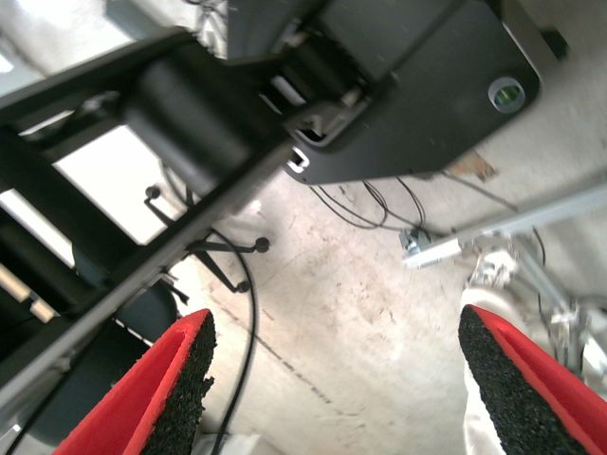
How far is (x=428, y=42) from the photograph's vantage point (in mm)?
603

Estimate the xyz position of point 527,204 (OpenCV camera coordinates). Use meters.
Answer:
(0.633, -0.084, 1.030)

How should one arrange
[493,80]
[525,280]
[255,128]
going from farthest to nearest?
[525,280] > [493,80] > [255,128]

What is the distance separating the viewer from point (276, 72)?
0.65 m

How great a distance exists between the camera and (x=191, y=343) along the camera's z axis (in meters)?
0.08

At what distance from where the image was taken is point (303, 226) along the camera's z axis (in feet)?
4.99

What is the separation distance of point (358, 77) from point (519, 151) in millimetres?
540

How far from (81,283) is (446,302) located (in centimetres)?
133.5

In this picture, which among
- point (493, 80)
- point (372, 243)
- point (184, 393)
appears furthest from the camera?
point (372, 243)

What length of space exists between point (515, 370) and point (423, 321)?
153.3 cm

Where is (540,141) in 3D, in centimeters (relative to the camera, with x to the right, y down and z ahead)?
(60.3, -23.7, 92.8)

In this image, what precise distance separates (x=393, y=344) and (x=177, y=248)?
157.0 centimetres

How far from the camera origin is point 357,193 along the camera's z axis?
1.30 m

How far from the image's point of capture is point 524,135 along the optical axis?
0.94 metres

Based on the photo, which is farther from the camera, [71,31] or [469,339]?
[71,31]

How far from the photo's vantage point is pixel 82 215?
0.916 feet

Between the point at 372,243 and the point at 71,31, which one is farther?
the point at 71,31

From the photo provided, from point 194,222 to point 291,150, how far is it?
15.5 cm

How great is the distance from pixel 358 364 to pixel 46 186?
6.157ft

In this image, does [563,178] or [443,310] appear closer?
[563,178]

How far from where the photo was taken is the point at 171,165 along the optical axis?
0.37m

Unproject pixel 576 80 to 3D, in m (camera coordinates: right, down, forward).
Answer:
(0.618, -0.351, 0.823)

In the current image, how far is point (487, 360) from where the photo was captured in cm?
8.6
